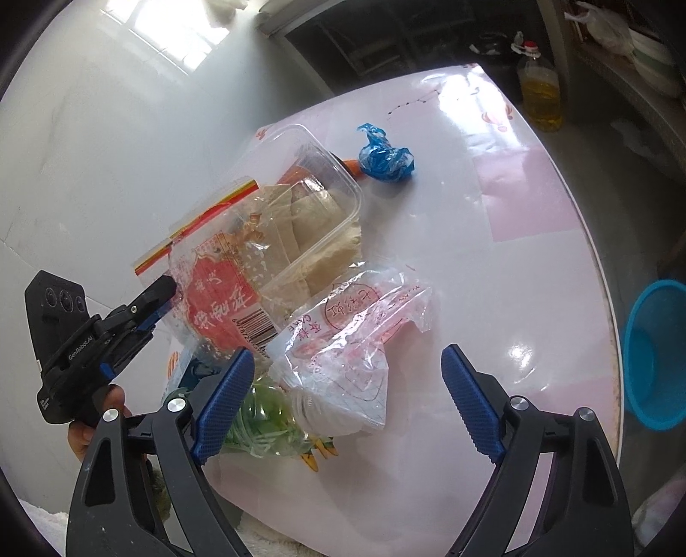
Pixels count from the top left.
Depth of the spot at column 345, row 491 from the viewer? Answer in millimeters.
148
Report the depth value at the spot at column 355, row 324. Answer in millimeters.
156
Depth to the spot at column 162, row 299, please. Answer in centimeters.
16.2
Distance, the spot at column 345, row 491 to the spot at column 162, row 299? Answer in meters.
0.198
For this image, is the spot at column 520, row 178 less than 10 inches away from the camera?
yes
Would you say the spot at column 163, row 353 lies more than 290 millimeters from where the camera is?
yes
